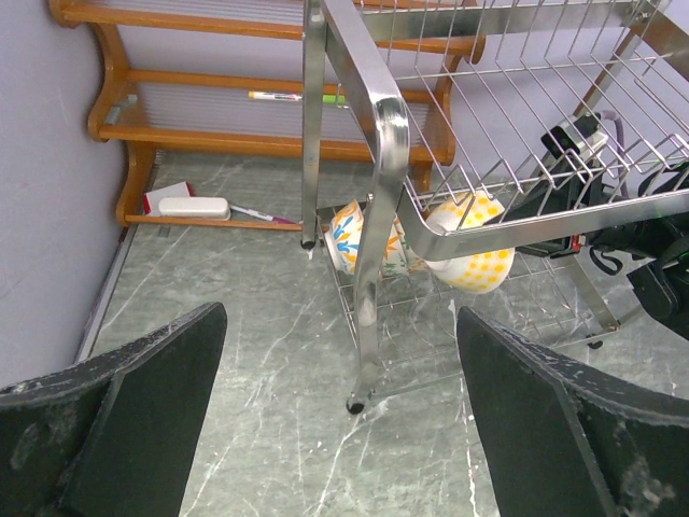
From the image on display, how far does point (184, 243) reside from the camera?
661mm

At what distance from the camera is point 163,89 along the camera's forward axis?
65.4 cm

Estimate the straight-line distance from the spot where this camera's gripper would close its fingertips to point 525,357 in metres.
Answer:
0.064

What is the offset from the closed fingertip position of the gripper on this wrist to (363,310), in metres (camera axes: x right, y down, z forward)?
(0.017, 0.027, 0.242)

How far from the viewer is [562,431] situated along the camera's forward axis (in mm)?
85

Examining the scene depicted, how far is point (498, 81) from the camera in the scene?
0.645m

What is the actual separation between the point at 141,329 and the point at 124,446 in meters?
0.564

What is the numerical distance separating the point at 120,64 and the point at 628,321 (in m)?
0.856

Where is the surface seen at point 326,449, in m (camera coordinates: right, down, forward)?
(-0.021, 0.236, 0.525)

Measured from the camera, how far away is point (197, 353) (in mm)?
119

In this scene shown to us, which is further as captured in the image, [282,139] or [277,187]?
[277,187]

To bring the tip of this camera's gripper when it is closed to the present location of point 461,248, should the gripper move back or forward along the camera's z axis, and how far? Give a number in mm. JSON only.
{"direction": "forward", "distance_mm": 119}

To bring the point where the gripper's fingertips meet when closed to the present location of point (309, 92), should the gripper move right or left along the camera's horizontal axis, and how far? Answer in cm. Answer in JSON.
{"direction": "left", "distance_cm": 3.6}

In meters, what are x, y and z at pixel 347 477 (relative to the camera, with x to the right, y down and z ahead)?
(0.005, 0.264, 0.511)

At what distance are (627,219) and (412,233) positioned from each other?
0.537 ft

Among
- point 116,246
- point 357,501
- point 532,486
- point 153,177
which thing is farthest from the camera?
point 153,177

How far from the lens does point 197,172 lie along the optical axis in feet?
2.425

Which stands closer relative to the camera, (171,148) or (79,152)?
(79,152)

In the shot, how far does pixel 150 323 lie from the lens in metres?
0.588

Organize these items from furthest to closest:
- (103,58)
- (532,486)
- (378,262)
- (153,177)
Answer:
(153,177), (103,58), (378,262), (532,486)

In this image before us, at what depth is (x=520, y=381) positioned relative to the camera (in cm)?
10.3

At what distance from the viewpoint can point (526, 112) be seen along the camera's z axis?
0.688m

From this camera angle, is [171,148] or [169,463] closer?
[169,463]

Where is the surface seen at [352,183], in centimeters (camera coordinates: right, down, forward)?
(1.7, -14.0, 76.1)

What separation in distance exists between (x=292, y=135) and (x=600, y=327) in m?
0.584

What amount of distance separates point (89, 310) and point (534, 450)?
660 millimetres

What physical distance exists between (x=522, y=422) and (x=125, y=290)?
625mm
